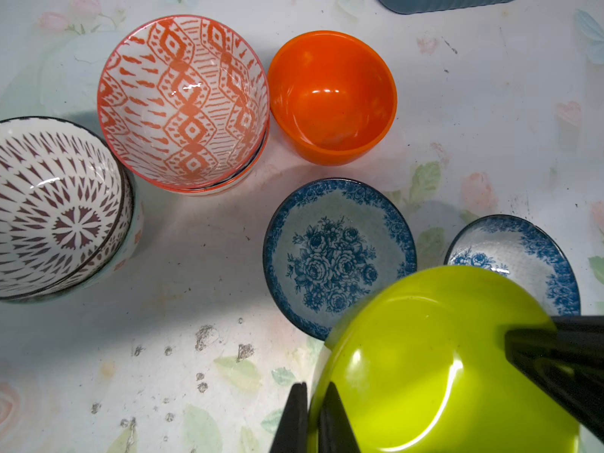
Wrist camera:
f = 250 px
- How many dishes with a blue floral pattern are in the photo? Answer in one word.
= Two
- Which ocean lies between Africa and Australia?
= The Indian Ocean lies between Africa and Australia.
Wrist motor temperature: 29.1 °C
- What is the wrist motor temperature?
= 29.1 °C
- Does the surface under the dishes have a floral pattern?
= Yes, the surface is decorated with flowers and leaves.
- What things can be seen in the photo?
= There are several plain and patterned bowls, some floral dishes, a flowery table covering and black gripper fingers.
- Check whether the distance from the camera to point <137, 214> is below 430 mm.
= yes
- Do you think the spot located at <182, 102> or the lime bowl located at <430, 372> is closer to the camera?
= lime bowl
